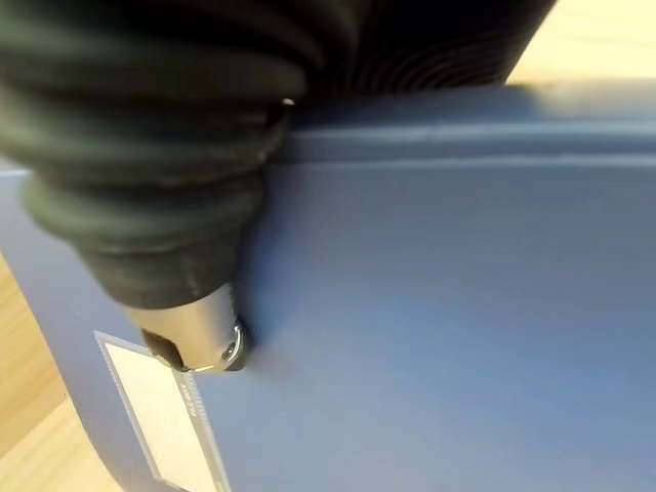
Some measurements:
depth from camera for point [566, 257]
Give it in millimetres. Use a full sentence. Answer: The range from the camera to point [566, 257] is 61 mm.
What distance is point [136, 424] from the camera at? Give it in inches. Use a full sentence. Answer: The z-distance from the camera to point [136, 424] is 5.9 in.
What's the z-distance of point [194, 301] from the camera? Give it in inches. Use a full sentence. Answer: The depth of point [194, 301] is 3.4 in.
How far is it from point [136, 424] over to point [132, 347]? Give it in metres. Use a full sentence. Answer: Point [136, 424] and point [132, 347] sit about 0.061 m from each other.
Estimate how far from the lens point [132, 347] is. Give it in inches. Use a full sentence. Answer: Relative to the camera, point [132, 347] sits at a depth of 4.5 in.
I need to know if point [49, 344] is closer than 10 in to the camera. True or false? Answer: true
